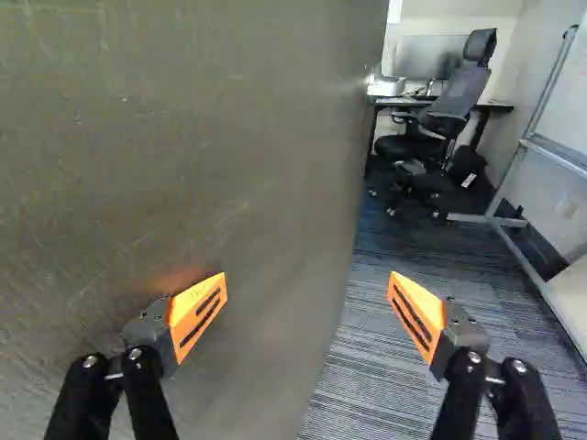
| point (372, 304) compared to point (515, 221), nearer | point (372, 304) |
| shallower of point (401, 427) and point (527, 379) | point (527, 379) |
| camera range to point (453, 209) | 1903 mm |
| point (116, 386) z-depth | 102 mm |
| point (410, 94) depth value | 2363 mm |
